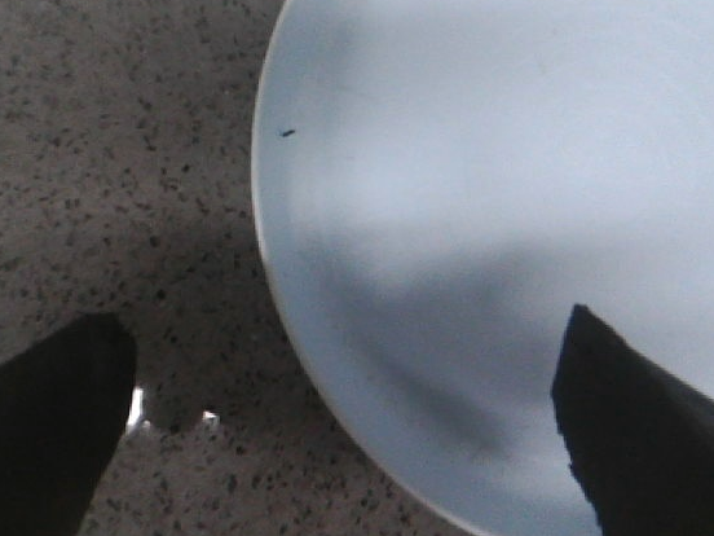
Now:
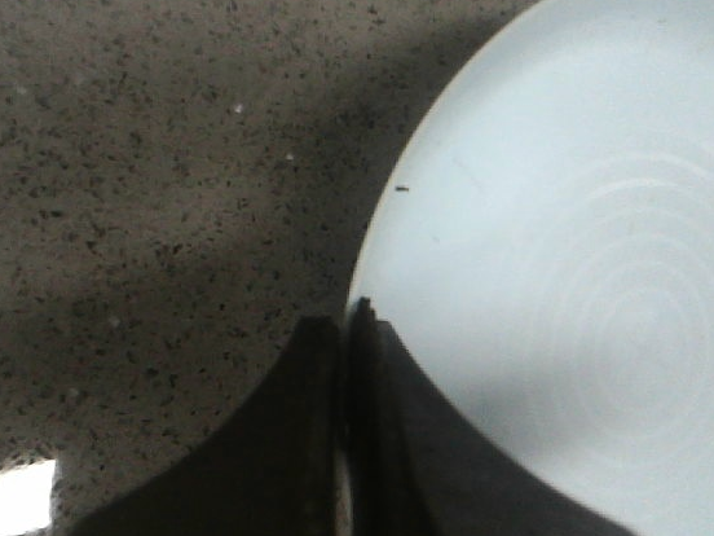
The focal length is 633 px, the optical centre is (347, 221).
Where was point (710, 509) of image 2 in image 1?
out of view
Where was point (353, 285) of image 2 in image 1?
moved
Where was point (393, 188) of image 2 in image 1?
moved
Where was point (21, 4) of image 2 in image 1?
out of view
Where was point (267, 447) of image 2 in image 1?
on the gripper
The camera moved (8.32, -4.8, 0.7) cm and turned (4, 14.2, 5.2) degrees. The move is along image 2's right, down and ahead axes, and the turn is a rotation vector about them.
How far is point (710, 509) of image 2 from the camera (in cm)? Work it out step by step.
In image 1: out of view, so can't triangulate
Estimated depth ≈ 18.1 cm
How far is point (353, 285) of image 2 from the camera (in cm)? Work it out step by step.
In image 1: it moved, so can't triangulate
Estimated depth ≈ 14.0 cm
